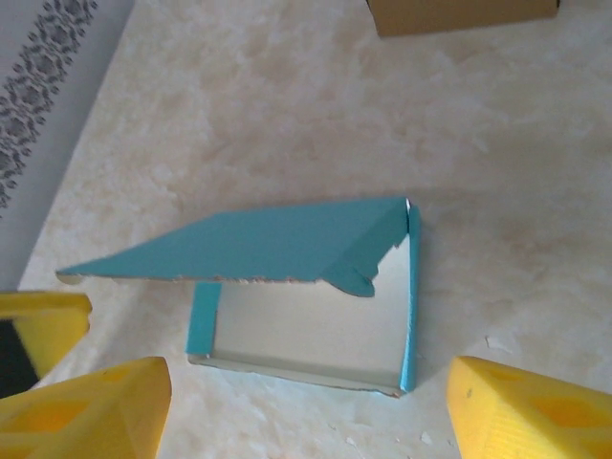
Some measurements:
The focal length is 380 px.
### Can you tell me the distance from the gripper's fingers to the brown cardboard box located at (396, 16), in m?
Around 0.352m

### Project the fingertip-to-blue-edged paper box located at (304, 296) vector onto the approach axis: how long is it, in m?
Around 0.202m

### L/R offset to the blue-edged paper box located at (304, 296) from the tips, in m?
0.001m to the left

